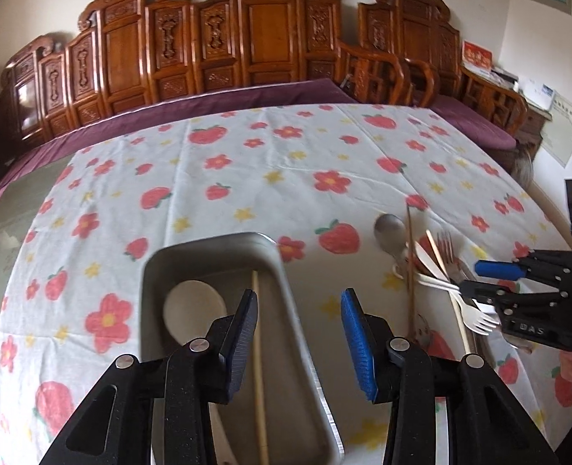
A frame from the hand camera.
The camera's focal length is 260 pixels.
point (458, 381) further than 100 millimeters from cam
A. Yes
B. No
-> B. No
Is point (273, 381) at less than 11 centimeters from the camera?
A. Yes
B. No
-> B. No
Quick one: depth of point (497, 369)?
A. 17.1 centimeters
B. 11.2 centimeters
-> A. 17.1 centimeters
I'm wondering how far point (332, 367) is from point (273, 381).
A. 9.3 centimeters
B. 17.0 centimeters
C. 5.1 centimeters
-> C. 5.1 centimeters
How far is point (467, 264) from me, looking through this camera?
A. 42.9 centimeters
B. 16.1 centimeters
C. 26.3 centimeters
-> C. 26.3 centimeters
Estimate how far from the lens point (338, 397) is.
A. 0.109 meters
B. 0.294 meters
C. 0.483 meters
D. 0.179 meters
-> D. 0.179 meters
